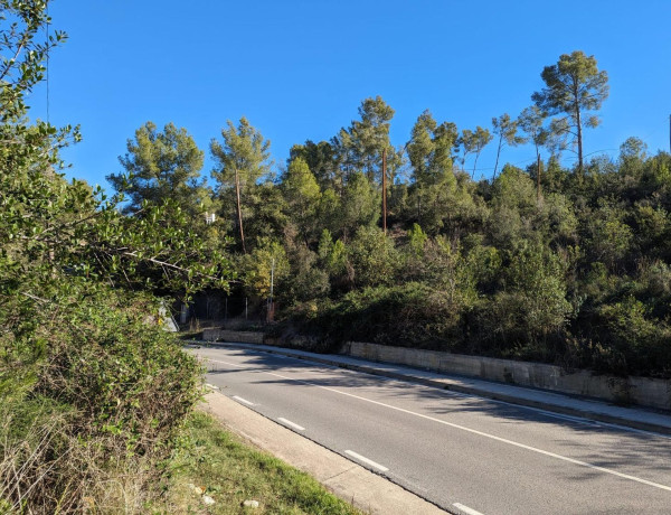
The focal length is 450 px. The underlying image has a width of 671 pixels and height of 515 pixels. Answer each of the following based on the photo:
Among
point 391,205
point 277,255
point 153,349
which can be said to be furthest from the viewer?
point 391,205

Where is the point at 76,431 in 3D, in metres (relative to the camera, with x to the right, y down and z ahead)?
(-2.28, 1.53, 3.99)

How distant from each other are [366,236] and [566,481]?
2498 centimetres

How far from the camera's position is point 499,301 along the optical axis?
52.0 ft

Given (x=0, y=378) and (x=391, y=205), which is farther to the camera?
(x=391, y=205)

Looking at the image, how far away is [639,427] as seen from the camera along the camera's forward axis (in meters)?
9.05

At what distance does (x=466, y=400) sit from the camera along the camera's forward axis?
11.9 m

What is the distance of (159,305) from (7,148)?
1.91 m

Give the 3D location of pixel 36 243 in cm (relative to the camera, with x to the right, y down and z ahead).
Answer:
(-225, -11, 341)

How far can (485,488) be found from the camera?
5754 mm

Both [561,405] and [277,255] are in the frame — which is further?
[277,255]

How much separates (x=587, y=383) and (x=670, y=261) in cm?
1050

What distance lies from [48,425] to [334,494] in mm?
3315

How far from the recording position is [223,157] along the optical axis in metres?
44.3

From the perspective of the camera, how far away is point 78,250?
140 inches

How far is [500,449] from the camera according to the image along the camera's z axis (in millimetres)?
7422

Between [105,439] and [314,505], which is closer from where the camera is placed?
[105,439]

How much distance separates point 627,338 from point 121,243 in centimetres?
1204

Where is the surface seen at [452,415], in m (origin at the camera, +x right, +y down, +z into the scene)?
(2.57, 3.48, 9.97)

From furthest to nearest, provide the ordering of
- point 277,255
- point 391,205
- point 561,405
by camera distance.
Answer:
point 391,205 > point 277,255 > point 561,405

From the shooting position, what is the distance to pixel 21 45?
395 centimetres

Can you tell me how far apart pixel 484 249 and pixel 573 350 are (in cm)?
1417

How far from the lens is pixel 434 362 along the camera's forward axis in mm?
16750
